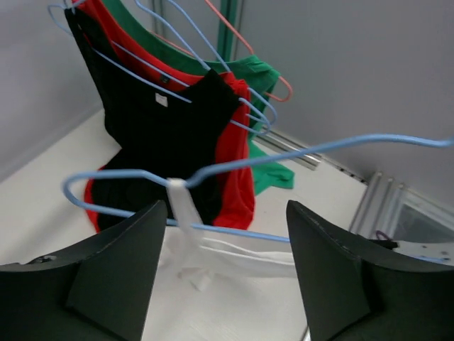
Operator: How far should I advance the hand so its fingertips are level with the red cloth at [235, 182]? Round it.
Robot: 22 centimeters.
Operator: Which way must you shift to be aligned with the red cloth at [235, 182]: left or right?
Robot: Right.
